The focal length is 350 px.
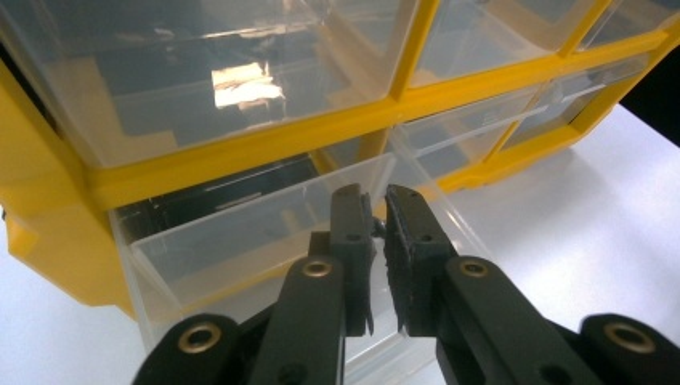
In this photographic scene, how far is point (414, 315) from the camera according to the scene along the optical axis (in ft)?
0.262

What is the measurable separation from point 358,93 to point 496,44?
0.313 ft

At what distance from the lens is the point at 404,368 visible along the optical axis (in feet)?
0.665

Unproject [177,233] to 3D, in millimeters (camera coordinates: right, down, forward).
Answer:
(-59, 15, 126)

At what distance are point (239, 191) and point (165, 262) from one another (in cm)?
10.2

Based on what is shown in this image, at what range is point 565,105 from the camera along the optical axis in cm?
29.2

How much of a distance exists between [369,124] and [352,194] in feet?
0.184

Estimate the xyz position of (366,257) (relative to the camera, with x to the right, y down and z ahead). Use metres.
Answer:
(0.006, 0.015, 0.080)

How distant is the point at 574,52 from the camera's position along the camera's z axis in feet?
0.670

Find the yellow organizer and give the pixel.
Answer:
[241,85]

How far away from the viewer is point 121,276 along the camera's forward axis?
135 mm

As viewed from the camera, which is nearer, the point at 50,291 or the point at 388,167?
the point at 388,167

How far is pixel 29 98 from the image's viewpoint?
81mm

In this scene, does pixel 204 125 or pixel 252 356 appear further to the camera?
pixel 204 125

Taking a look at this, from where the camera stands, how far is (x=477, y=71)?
0.176 m

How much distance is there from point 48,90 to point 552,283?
297 mm

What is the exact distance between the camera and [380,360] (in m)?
0.203

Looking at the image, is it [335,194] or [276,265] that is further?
[276,265]
